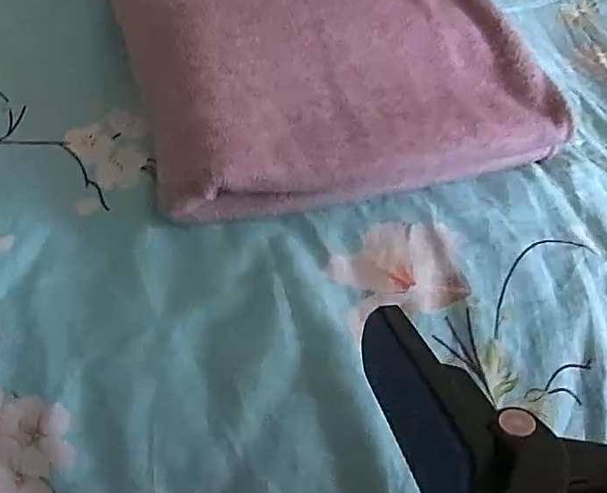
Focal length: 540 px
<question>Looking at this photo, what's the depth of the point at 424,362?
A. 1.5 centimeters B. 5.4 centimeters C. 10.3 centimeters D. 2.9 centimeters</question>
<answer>C.</answer>
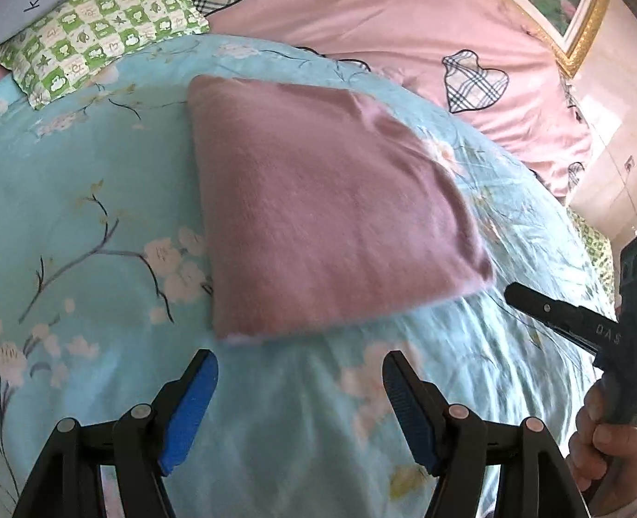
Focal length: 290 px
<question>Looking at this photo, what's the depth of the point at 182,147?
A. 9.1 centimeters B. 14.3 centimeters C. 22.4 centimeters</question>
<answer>C.</answer>
